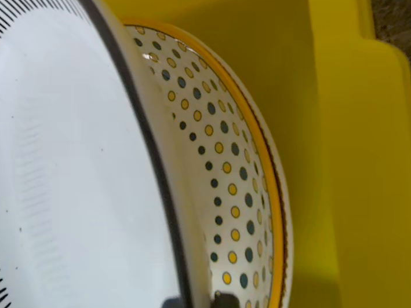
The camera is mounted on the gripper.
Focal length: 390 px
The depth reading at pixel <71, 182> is 170 millimetres.
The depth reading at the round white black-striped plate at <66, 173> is 171 millimetres.
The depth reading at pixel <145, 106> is 81 millimetres.
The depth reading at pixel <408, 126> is 88 millimetres.
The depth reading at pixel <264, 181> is 160 millimetres.
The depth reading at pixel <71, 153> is 164 millimetres.
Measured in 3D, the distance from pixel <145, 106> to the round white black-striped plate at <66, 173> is 103 millimetres.
